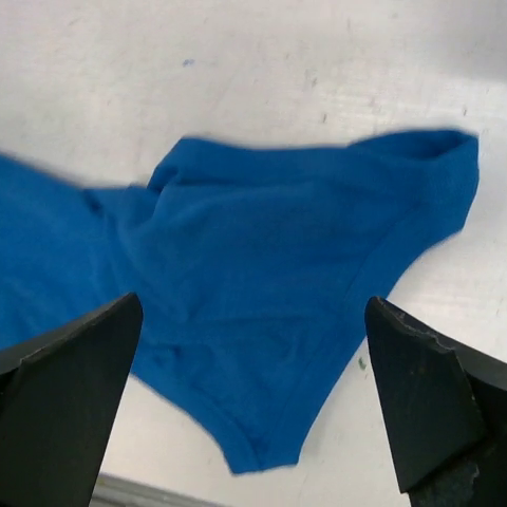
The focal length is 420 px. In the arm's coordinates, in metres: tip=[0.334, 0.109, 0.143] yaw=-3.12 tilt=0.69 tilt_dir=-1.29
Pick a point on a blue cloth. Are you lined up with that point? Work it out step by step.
Blue cloth: pixel (254, 254)
Going straight down, the gripper lands at: (298, 246)
Offset right in the picture: about -0.027 m
Offset up in the picture: about -0.005 m
Picture right, in the arm's axes = (cos(yaw), sin(yaw)) = (cos(-3.12), sin(-3.12)) = (-1.000, -0.022)
Picture up, in the arm's axes = (-sin(yaw), cos(yaw)) = (0.022, -1.000)
Move = offset right * picture right + offset up * picture up = -0.027 * (-1.000, -0.022) + (-0.005) * (0.022, -1.000) = (0.027, 0.006) m
Target = tip + move = (0.334, 0.109) + (0.027, 0.006) = (0.361, 0.115) m
Distance to move = sqrt(0.027^2 + 0.006^2) = 0.028 m
Lined up (within 0.02 m)? 0.028 >= 0.02, so no
